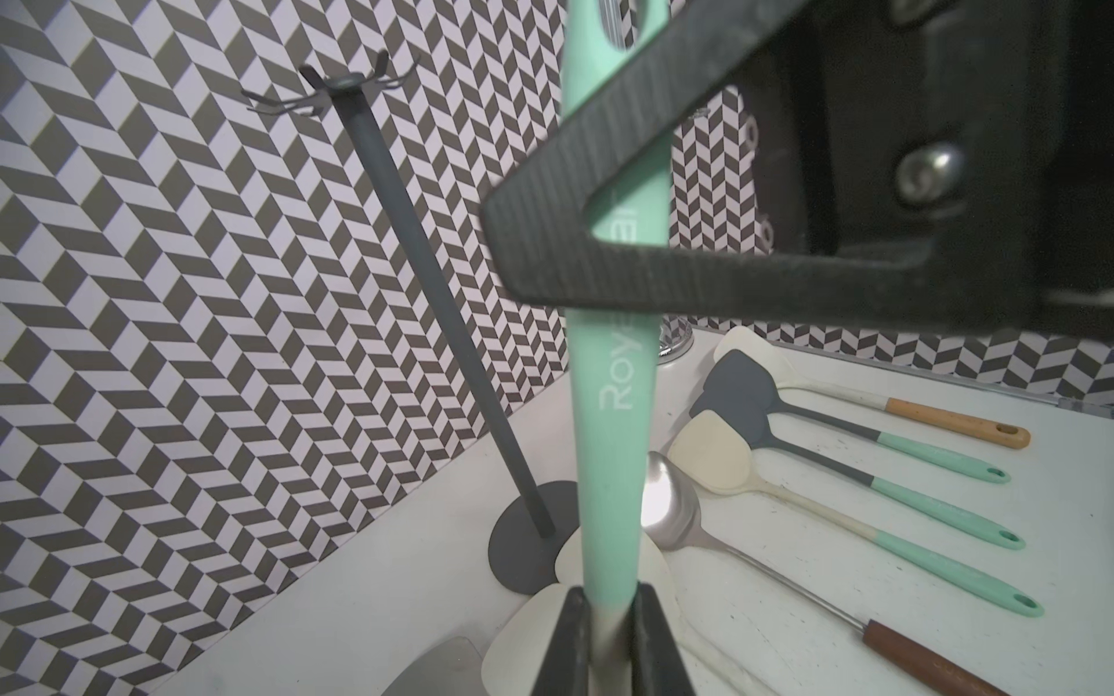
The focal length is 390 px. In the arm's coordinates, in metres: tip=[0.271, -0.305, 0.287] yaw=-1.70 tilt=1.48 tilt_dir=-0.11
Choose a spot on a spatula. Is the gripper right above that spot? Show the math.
Spatula: at (609, 422)
Spot straight below the gripper: below the picture
Error right in the picture ≈ 0.014 m
Error up in the picture ≈ -0.001 m
Picture right, in the arm's axes = (cos(yaw), sin(yaw)) = (cos(-1.70), sin(-1.70)) = (-0.129, -0.992)
Picture up, in the arm's axes = (-sin(yaw), cos(yaw)) = (0.992, -0.129)
Move = error right × picture right + error up × picture up = 0.014 × (-0.129, -0.992) + (-0.001) × (0.992, -0.129) = (-0.003, -0.014) m
Target = tip + move = (0.271, -0.305) + (-0.003, -0.014) = (0.268, -0.319) m
Length of the move = √((-0.003)² + (-0.014)²) = 0.014 m
Lined up (within 0.02 m)? 0.014 < 0.02, so yes
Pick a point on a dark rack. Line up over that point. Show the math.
Dark rack: at (455, 337)
Spot straight below the gripper: below the picture
Error right in the picture ≈ -0.118 m
Error up in the picture ≈ 0.229 m
Picture right, in the arm's axes = (cos(yaw), sin(yaw)) = (cos(-1.70), sin(-1.70)) = (-0.129, -0.992)
Picture up, in the arm's axes = (-sin(yaw), cos(yaw)) = (0.992, -0.129)
Move = error right × picture right + error up × picture up = -0.118 × (-0.129, -0.992) + 0.229 × (0.992, -0.129) = (0.242, 0.088) m
Target = tip + move = (0.271, -0.305) + (0.242, 0.088) = (0.513, -0.217) m
Length of the move = √(0.242² + 0.088²) = 0.258 m
Lined up before moving (within 0.02 m)? 0.258 ≥ 0.02, so no
